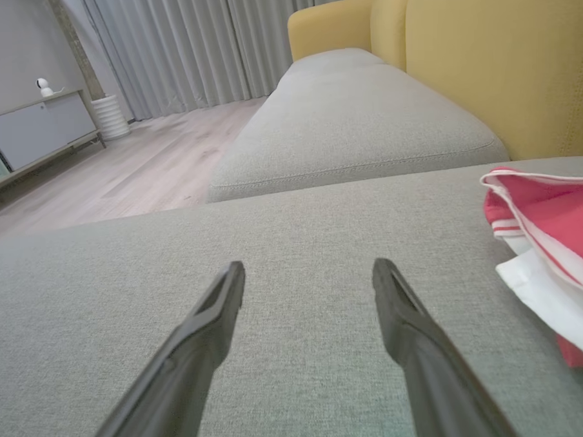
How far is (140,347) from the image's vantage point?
208 mm

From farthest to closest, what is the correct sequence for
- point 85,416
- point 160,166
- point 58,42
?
point 58,42 → point 160,166 → point 85,416

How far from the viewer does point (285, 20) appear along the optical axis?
315.9 centimetres

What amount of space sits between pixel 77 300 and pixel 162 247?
3.31 inches

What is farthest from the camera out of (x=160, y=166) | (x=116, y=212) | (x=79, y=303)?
(x=160, y=166)

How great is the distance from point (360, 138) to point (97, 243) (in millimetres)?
438

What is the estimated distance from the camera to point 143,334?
8.52 inches

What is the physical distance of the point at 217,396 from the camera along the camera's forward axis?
16.6cm

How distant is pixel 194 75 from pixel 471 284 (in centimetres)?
382.1

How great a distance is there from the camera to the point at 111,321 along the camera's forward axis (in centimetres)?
23.7

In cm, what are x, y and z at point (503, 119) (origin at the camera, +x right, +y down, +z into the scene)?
(37.8, -17.6, 56.1)

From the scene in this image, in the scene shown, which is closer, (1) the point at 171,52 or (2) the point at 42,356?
(2) the point at 42,356

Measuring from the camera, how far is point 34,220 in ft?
5.32

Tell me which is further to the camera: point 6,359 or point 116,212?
point 116,212

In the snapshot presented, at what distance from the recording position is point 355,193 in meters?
0.35

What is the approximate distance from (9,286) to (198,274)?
0.728 feet

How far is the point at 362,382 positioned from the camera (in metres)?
0.16

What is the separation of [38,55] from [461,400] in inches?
140.81

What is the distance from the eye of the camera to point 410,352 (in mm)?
75

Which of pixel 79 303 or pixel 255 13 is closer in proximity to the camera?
pixel 79 303

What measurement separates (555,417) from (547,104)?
0.49m

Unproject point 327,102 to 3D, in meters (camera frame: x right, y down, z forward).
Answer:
(0.094, -0.295, 0.836)

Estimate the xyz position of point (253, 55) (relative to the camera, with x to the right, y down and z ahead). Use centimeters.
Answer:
(-38.0, -163.4, 334.1)
